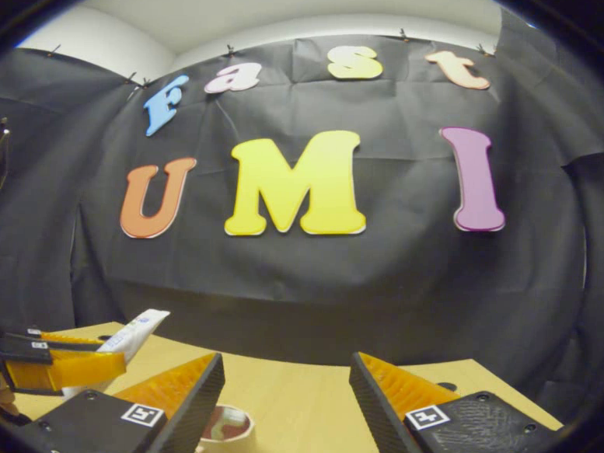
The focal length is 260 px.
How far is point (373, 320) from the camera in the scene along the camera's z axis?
473 mm

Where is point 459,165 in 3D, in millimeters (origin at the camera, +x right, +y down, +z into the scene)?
(368, -174, 486)

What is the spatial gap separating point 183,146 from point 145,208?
0.912ft

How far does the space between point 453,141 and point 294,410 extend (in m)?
0.725

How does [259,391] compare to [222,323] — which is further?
[222,323]

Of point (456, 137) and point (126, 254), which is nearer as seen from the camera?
point (456, 137)

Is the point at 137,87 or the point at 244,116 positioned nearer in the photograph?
the point at 244,116

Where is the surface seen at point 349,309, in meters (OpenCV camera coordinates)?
(0.101, 0.194, 0.487)

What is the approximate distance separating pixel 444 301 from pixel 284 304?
0.351m

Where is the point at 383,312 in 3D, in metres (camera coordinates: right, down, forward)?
(0.173, 0.199, 0.472)

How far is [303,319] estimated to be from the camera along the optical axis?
1.645 feet

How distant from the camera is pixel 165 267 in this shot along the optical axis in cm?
62.4

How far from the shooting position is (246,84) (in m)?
0.779

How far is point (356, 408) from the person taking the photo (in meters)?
0.288

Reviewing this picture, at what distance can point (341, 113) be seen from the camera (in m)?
0.643

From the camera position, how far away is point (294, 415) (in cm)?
27.4

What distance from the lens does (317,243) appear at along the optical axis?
0.548 meters

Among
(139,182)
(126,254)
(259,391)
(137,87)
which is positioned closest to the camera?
(259,391)

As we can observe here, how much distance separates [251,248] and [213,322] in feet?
0.758

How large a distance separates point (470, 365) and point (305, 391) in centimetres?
37.3

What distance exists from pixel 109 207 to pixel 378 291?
97.0 centimetres

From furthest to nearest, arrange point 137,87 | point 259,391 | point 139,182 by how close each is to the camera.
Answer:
point 137,87
point 139,182
point 259,391

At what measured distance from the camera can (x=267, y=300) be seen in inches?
20.69
